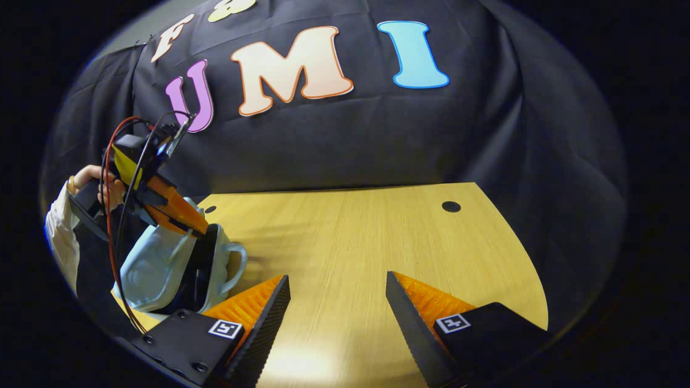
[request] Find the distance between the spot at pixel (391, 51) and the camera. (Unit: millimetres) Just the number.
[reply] 423
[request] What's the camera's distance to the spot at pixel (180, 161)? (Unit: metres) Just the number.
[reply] 0.686
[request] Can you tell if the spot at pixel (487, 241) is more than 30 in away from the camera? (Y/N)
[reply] N.
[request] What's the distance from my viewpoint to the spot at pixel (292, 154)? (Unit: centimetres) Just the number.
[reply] 62.0
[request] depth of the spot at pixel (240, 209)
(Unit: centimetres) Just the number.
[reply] 63.8
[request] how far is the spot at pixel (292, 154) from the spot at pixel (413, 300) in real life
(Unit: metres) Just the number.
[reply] 0.603
